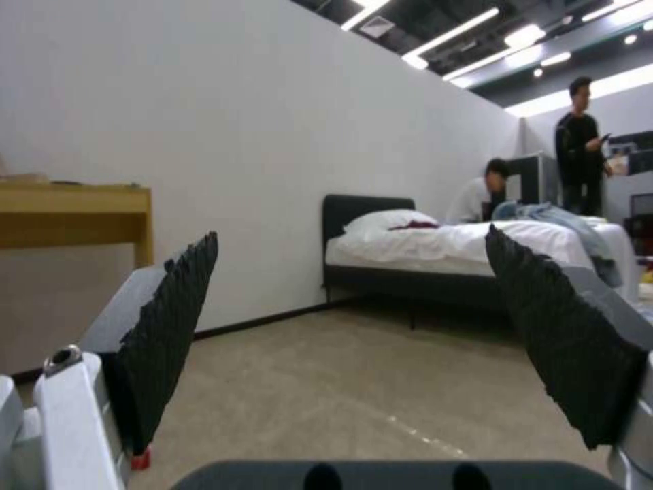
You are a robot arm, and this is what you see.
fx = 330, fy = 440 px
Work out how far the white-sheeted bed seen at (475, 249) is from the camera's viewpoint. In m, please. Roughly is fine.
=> About 2.03 meters from the camera.
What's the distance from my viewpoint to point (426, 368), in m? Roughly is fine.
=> I'd say 1.73 meters.
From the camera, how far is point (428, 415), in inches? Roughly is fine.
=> That's 51 inches.
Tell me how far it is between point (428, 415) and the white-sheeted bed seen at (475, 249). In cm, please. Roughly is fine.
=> The distance is about 101 centimeters.
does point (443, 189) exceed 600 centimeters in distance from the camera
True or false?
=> false
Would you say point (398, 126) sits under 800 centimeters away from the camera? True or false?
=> true
